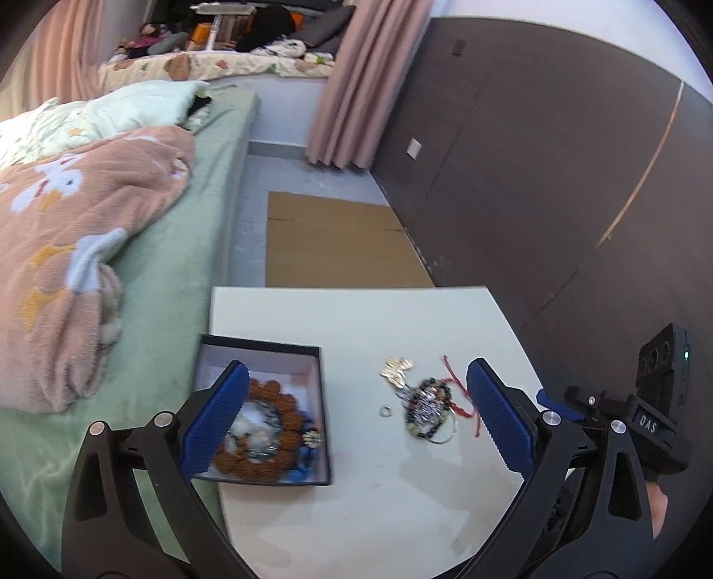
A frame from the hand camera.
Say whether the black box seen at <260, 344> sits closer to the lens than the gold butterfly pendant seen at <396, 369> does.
Yes
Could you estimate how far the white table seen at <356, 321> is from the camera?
0.334 m
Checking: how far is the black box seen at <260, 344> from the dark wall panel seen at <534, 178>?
0.870 m
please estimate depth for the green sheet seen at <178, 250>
0.321 m
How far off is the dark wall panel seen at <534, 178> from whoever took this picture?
0.673 m
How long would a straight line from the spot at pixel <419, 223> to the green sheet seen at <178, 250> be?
1.117 m
